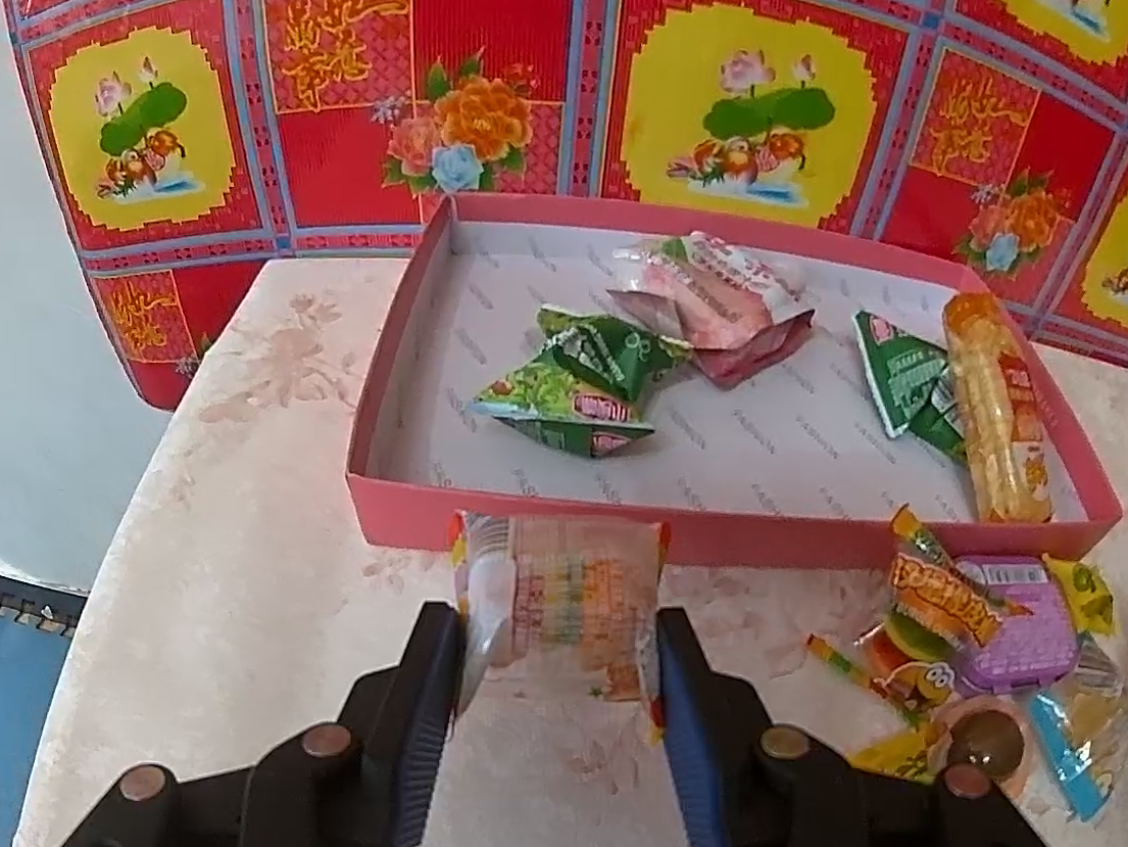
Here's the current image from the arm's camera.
With the gripper camera fixed, should the shallow pink-rimmed box @ (x=769, y=470) be shifted right or left to centre it horizontally?
=> left
If the robot picked up the green snack bag @ (x=542, y=396), which horizontal direction would it need to carry it to reach the shallow pink-rimmed box @ (x=769, y=470)?
=> right
